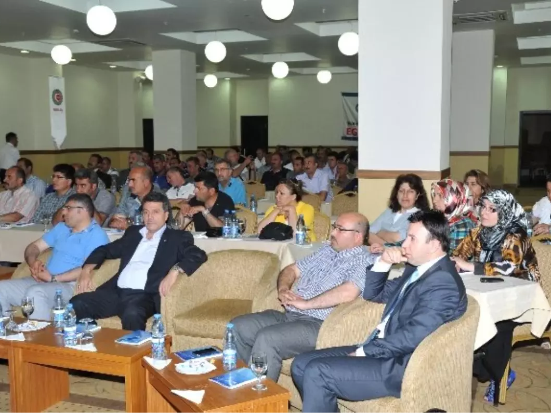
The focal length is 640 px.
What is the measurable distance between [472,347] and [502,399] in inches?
46.7

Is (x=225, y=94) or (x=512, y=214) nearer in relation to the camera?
(x=512, y=214)

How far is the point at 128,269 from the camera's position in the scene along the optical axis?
14.3ft

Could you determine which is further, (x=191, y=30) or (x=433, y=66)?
(x=191, y=30)

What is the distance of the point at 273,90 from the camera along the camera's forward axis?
1802cm

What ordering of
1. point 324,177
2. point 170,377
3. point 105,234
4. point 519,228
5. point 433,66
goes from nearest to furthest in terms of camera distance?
point 170,377 < point 519,228 < point 105,234 < point 433,66 < point 324,177

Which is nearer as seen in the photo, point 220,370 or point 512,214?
point 220,370

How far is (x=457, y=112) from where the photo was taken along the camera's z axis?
34.4 feet

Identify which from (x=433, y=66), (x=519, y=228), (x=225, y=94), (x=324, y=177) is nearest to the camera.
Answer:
(x=519, y=228)

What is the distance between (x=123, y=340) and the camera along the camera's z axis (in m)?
3.35

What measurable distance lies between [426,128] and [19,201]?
424 centimetres

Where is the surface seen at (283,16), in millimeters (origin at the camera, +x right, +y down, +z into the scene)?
(83, -1977, 6655)

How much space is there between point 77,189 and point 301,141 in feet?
40.0

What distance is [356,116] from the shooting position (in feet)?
55.9

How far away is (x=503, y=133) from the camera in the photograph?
1650 cm

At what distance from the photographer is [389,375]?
2.74m

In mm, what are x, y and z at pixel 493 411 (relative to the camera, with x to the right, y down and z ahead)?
(1247, 1174, 3696)

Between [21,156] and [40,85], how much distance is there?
5.40ft

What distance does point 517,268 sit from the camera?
3.73m

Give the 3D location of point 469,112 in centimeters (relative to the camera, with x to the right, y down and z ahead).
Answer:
(314, -151, 1042)

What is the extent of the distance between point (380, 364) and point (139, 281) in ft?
6.67

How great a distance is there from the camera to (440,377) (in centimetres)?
268

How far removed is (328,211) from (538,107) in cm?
1097
